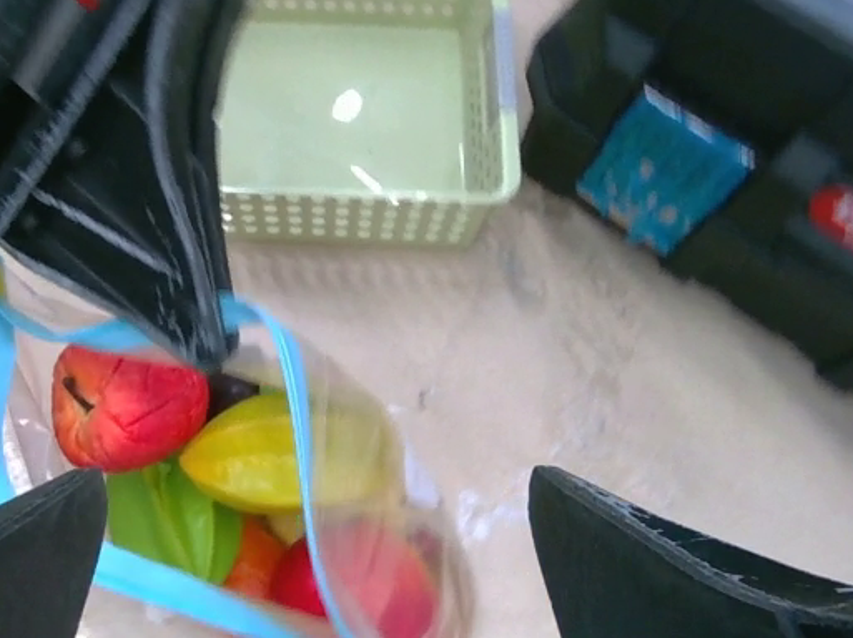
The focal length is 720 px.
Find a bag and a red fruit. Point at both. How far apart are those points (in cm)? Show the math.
Bag: at (280, 530), depth ≈ 34.2 cm
Red fruit: at (128, 401), depth ≈ 29.8 cm
Difference across the image ≈ 9.0 cm
Depth difference = 34.2 − 29.8 = 4.4 cm
Straight-line distance = √(difference across the image² + depth difference²) = √(9.0² + 4.4²) = 10.0 cm
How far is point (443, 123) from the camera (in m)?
0.534
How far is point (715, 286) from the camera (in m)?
0.474
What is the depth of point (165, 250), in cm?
22.0
